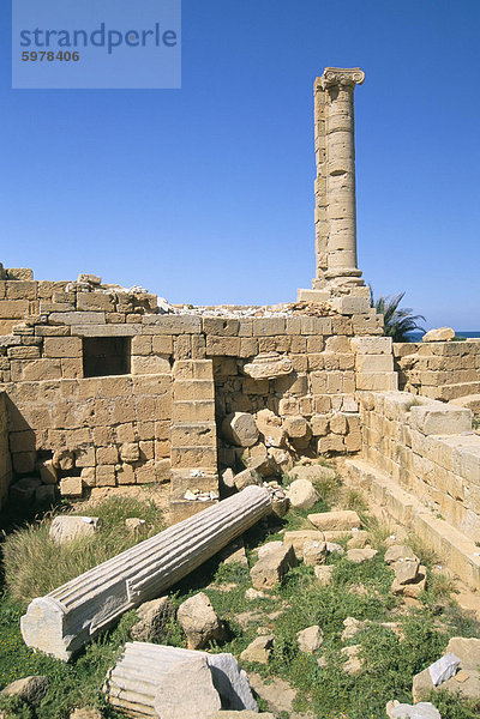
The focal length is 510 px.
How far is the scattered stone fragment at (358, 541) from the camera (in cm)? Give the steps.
Edges: (346, 543), (367, 543)
Actual size ≈ 25.1 cm
Size in the image = 367 - 346 = 21 px
Distance = focal length · actual size / size in the image = 510 · 25.1 / 21 = 609.6 cm
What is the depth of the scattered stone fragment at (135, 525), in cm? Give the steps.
Edges: (125, 524), (145, 524)
Actual size ≈ 26.4 cm
Size in the image = 145 - 125 = 20 px
Distance = focal length · actual size / size in the image = 510 · 26.4 / 20 = 673.2 cm
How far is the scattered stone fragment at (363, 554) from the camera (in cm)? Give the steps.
Edges: (346, 557), (377, 552)
Actual size ≈ 35.3 cm
Size in the image = √((377 - 346)² + (557 - 552)²) = 31 px
Distance = focal length · actual size / size in the image = 510 · 35.3 / 31 = 580.7 cm
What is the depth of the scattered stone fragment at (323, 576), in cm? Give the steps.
Edges: (323, 565), (323, 586)
Actual size ≈ 22.5 cm
Size in the image = 586 - 565 = 21 px
Distance = focal length · actual size / size in the image = 510 · 22.5 / 21 = 546.4 cm
